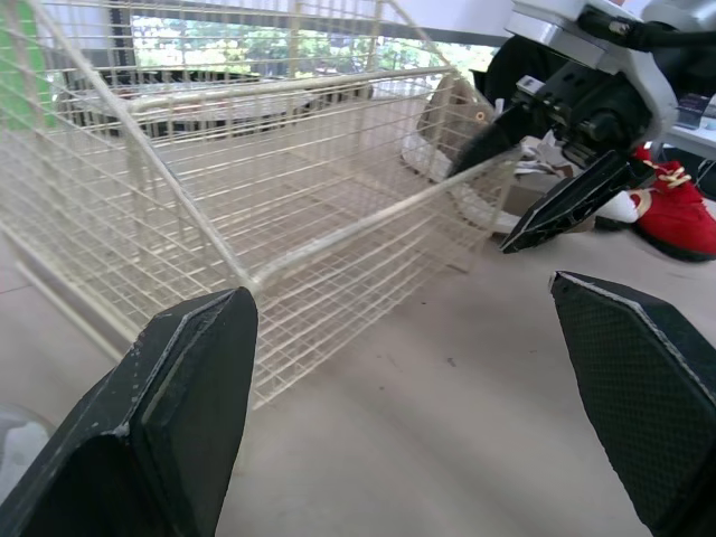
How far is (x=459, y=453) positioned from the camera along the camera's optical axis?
20.5 centimetres

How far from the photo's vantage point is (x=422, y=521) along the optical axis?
0.572 ft

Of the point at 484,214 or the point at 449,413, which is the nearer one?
the point at 449,413

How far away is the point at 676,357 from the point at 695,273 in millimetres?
450

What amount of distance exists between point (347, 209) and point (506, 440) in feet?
0.777

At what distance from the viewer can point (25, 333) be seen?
0.221 metres

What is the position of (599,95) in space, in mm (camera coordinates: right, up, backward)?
(123, 87, -229)

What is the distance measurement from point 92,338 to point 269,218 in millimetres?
168

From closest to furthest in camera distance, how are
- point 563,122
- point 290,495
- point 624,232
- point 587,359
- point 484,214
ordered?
point 587,359 → point 290,495 → point 563,122 → point 484,214 → point 624,232

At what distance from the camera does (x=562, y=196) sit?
0.791 ft

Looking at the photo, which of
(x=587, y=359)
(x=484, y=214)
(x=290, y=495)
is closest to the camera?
(x=587, y=359)

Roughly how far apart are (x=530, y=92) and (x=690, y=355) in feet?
0.766

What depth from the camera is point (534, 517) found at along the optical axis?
180mm

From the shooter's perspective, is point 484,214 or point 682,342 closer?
point 682,342

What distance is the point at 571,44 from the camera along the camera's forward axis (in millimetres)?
215

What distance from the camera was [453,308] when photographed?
30.1 centimetres

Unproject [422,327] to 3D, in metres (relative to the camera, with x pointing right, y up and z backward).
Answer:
(0.038, -0.040, -0.281)

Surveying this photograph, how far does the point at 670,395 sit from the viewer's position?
6.3 cm

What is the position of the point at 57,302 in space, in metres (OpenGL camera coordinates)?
(-0.165, -0.022, -0.236)

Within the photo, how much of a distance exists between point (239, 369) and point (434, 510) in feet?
0.442

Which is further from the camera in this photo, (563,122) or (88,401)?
(563,122)

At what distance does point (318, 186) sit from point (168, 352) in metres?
0.337

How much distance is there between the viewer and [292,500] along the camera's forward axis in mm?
175
